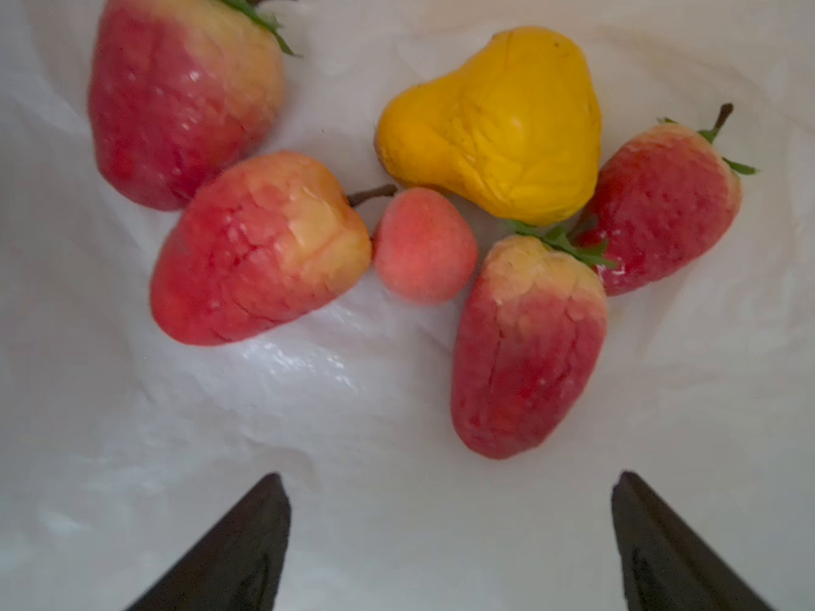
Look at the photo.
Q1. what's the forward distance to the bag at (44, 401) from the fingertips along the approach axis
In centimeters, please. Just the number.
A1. 4.2

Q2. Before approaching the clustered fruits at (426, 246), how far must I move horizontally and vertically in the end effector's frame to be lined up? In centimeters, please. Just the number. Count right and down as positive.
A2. -0.6, -3.1

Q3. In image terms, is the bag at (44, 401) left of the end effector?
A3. yes

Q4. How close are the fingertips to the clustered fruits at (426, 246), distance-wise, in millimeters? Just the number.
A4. 70

